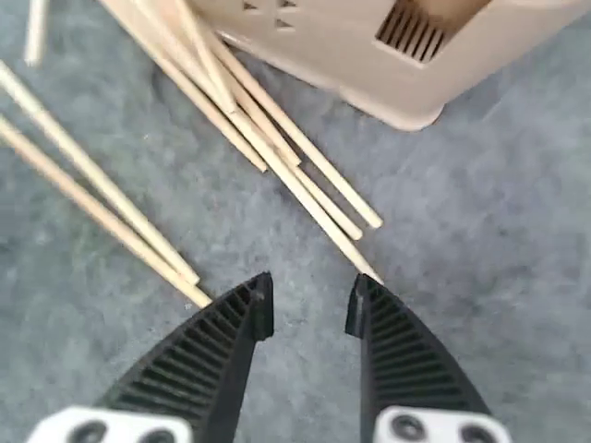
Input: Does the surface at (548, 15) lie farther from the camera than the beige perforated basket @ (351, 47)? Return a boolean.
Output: False
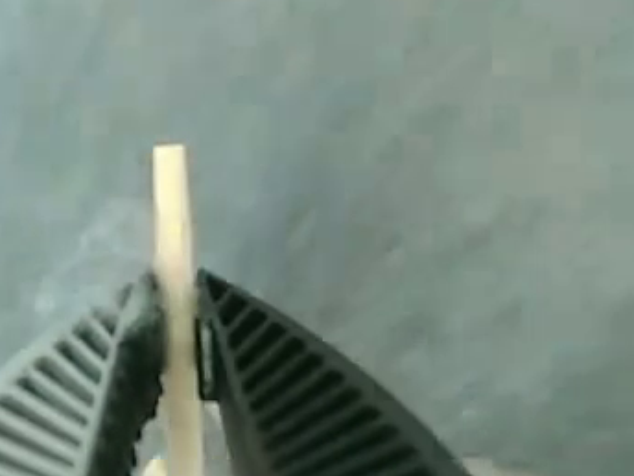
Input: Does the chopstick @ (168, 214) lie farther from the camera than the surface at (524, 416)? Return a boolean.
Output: False
